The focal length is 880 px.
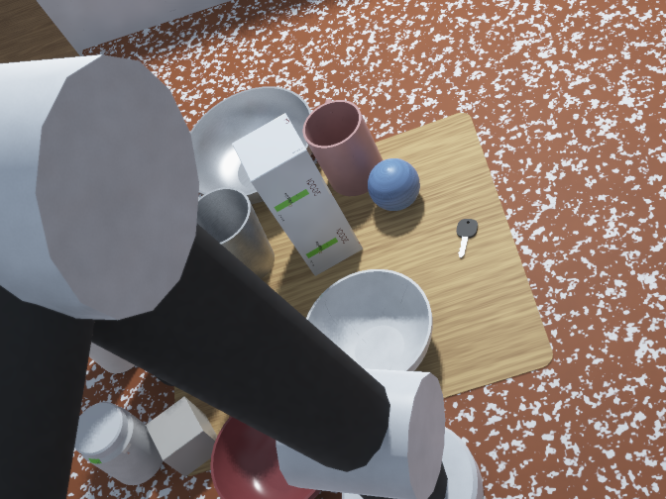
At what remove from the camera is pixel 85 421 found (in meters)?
0.997

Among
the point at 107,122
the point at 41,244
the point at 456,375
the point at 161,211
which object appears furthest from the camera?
the point at 456,375

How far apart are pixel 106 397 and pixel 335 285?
0.338 m

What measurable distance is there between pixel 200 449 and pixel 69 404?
65.2 cm

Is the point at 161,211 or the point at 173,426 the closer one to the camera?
the point at 161,211

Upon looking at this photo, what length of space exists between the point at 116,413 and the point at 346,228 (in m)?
0.342

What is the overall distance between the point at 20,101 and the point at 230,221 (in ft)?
2.662

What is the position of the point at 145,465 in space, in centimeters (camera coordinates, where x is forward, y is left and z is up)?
(102.1, 21.4, -24.8)

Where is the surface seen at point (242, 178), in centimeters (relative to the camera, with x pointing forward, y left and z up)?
(125.6, 12.8, 10.0)

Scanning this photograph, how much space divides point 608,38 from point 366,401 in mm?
730

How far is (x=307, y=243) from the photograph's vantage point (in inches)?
42.23

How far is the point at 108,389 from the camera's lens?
1139 millimetres

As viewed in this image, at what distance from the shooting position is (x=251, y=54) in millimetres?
1408

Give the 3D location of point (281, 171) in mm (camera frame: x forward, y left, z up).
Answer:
(974, 56, 85)

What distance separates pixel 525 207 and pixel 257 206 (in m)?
0.372

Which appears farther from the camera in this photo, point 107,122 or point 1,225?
point 107,122

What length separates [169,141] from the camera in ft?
1.314

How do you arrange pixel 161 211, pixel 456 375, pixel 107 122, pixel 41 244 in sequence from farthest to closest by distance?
pixel 456 375, pixel 161 211, pixel 107 122, pixel 41 244

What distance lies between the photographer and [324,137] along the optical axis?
117.2 centimetres

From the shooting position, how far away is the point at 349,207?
3.828 ft

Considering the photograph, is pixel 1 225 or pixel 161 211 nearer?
pixel 1 225

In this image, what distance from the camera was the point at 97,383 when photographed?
115.0cm

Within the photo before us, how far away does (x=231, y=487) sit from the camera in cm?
97.1
